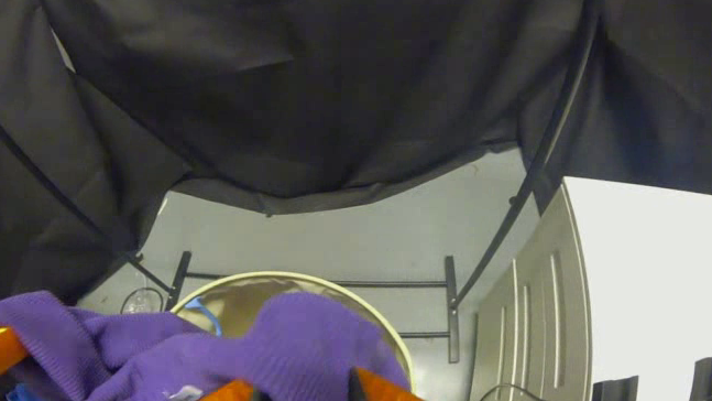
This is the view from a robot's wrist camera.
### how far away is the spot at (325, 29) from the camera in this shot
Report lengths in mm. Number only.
624

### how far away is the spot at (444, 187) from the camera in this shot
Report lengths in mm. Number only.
920

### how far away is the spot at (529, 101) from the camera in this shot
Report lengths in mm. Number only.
758

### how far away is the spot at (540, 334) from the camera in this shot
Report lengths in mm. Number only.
348

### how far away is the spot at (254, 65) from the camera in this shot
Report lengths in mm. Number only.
673

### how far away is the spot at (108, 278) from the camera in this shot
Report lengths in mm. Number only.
901

